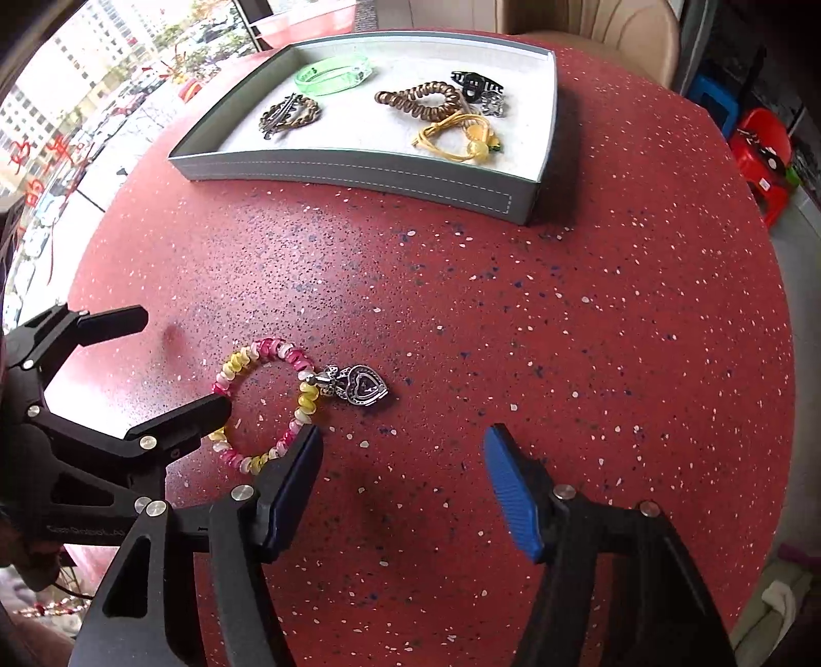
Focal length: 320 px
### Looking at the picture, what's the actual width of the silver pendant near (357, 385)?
1.6 cm.

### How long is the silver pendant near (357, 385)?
3.3 cm.

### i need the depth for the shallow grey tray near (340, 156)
14.7 cm.

